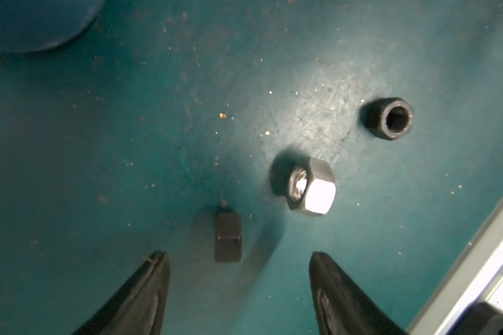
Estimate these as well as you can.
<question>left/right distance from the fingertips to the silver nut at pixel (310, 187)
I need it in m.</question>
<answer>right 0.030</answer>
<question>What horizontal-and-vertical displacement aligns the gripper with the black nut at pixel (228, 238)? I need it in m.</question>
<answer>left 0.005; up 0.011</answer>
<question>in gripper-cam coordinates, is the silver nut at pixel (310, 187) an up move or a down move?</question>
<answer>up</answer>
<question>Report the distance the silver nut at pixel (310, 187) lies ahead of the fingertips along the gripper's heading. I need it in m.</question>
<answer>0.010</answer>
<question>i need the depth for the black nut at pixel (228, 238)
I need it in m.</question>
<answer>0.094</answer>
